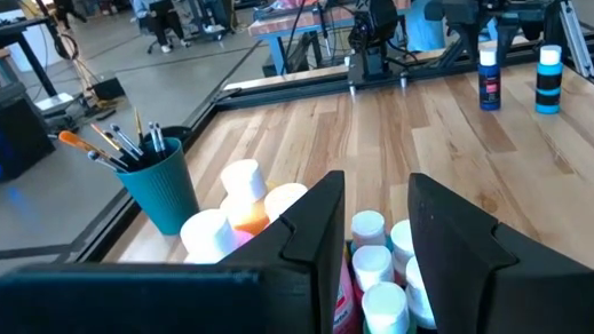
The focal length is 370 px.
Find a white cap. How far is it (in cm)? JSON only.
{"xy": [383, 299], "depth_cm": 21.9}
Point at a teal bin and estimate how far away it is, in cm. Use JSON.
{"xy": [160, 189], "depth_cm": 43.7}
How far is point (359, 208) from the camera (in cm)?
45.4
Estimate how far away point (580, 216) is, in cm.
37.6
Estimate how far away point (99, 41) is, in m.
4.944
